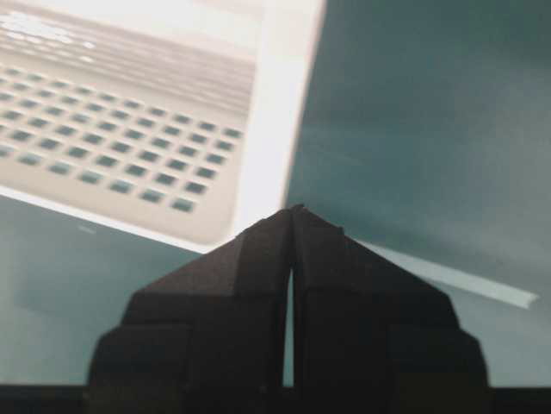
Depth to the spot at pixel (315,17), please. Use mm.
~182 mm.

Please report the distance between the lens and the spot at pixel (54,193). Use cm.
~25 cm.

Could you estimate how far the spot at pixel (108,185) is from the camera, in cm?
~26 cm.

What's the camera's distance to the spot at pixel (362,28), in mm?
~296 mm.

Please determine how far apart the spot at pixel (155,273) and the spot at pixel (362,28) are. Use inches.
~9 in.

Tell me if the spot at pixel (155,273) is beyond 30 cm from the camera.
Yes.

